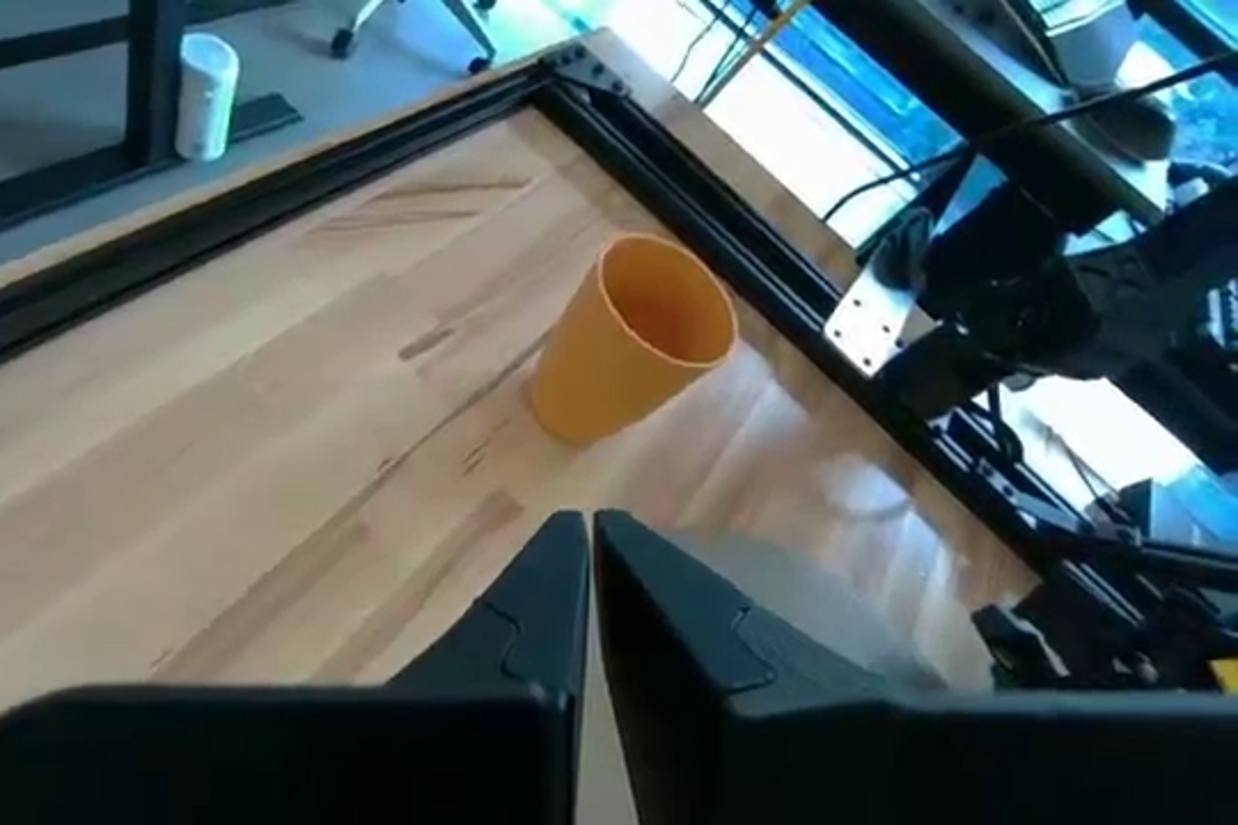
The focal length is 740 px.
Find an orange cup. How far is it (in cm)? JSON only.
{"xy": [629, 367], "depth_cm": 34.5}
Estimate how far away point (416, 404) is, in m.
0.385
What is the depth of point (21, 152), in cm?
130.7
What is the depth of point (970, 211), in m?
0.749
